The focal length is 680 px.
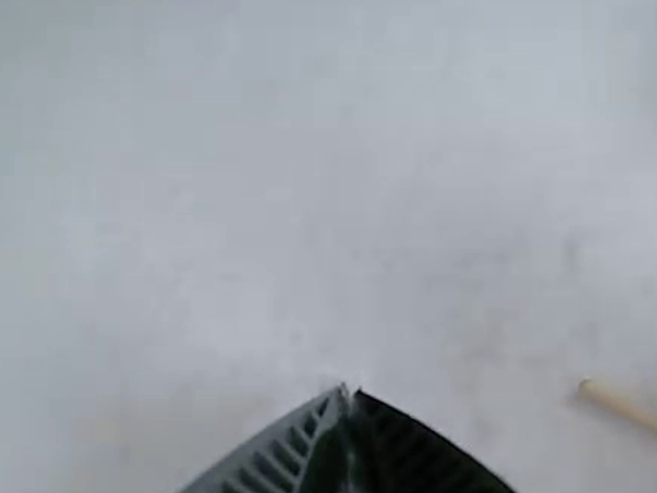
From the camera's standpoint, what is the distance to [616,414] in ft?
0.639

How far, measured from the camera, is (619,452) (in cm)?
18.8

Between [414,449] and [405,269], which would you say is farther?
[405,269]

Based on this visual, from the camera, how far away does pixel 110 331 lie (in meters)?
0.254

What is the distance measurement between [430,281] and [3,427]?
153 mm

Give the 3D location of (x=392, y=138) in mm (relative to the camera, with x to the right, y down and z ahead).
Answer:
(26, -44, 282)

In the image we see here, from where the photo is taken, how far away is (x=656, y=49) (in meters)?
0.281

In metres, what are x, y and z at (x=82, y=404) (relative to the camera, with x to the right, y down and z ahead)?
(-0.083, 0.053, 0.238)

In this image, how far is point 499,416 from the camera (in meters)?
0.203

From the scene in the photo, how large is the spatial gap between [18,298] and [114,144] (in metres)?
0.081

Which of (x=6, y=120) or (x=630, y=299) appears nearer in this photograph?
(x=630, y=299)

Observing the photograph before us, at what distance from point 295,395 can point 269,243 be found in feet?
0.213

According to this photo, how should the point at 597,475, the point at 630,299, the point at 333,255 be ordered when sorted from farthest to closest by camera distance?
1. the point at 333,255
2. the point at 630,299
3. the point at 597,475

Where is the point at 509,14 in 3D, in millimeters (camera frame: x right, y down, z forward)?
(83, -107, 315)

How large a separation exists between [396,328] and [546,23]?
6.55 inches

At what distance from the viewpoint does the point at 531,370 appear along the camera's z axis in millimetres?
209

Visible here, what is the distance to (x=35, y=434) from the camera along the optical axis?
0.773 feet

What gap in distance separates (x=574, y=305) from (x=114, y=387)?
0.516ft

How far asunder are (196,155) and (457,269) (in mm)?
128

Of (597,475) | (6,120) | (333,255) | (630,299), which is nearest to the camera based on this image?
(597,475)

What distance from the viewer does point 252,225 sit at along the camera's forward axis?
270mm

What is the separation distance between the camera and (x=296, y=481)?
4.06 inches

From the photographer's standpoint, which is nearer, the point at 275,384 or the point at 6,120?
the point at 275,384
